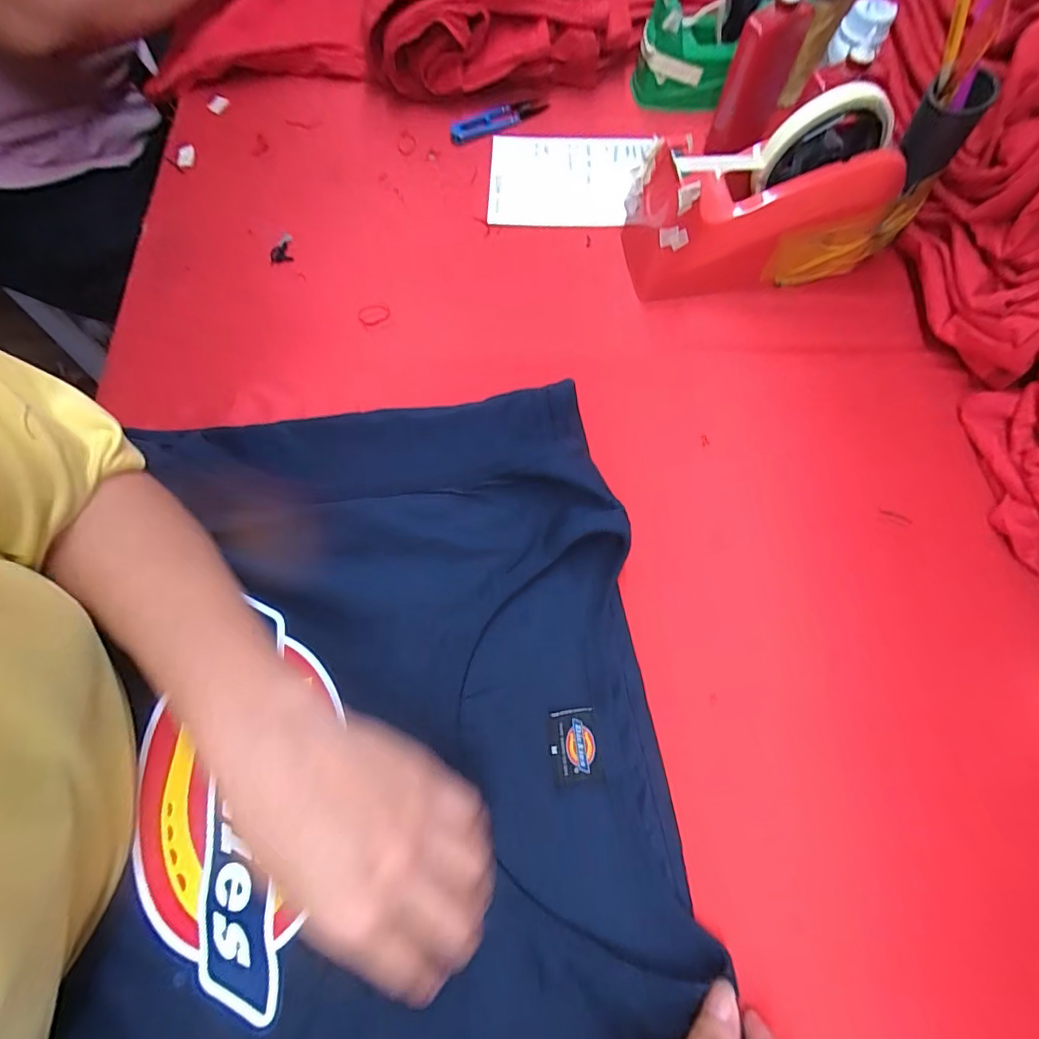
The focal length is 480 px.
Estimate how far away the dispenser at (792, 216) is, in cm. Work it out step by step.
Opposite edges: (622, 249), (903, 159)
True size ≈ 22.4 cm
Apparent size = √((903 − 622)² + (249 − 159)²) = 295 px
Depth = focal length × true size ÷ apparent size = 480 × 22.4 ÷ 295 = 36.4 cm
